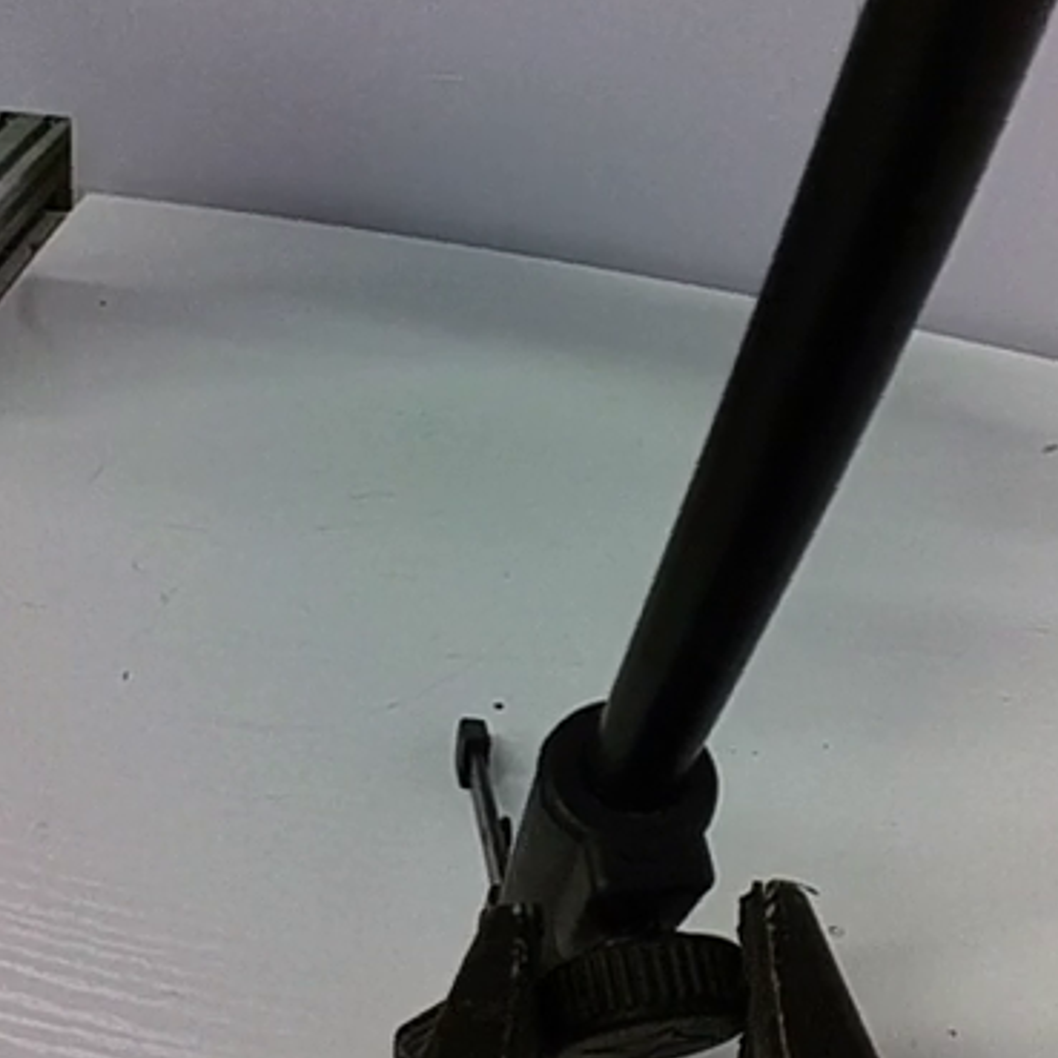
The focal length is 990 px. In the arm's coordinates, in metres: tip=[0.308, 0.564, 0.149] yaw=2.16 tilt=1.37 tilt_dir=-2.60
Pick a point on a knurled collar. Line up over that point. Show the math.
Knurled collar: at (643, 996)
Where the gripper would land: (638, 945)
Gap right in the picture ≈ -0.001 m
Gap up in the picture ≈ -0.009 m
Picture right, in the arm's axes = (cos(yaw), sin(yaw)) = (cos(2.16), sin(2.16)) = (-0.556, 0.831)
Picture up, in the arm's axes = (-sin(yaw), cos(yaw)) = (-0.831, -0.556)
Move = gap right × picture right + gap up × picture up = -0.001 × (-0.556, 0.831) + (-0.009) × (-0.831, -0.556) = (0.008, 0.004) m
New position = tip + move = (0.308, 0.564) + (0.008, 0.004) = (0.316, 0.568) m
Length of the move = √(0.008² + 0.004²) = 0.009 m
Lined up to begin with (within 0.02 m)? 0.009 < 0.02, so yes
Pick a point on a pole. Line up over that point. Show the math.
Pole: at (852, 270)
Where the gripper would land: (638, 945)
Gap right in the picture ≈ -0.006 m (measured in the arm's xy plane; from this camera angle, the point appears right of the landing spot)
Gap up in the picture ≈ 0.010 m
Picture right, in the arm's axes = (cos(yaw), sin(yaw)) = (cos(2.16), sin(2.16)) = (-0.556, 0.831)
Picture up, in the arm's axes = (-sin(yaw), cos(yaw)) = (-0.831, -0.556)
Move = gap right × picture right + gap up × picture up = -0.006 × (-0.556, 0.831) + 0.010 × (-0.831, -0.556) = (-0.005, -0.011) m
New position = tip + move = (0.308, 0.564) + (-0.005, -0.011) = (0.303, 0.553) m
Length of the move = √((-0.005)² + (-0.011)²) = 0.012 m
Lined up to begin with (within 0.02 m)? 0.012 < 0.02, so yes
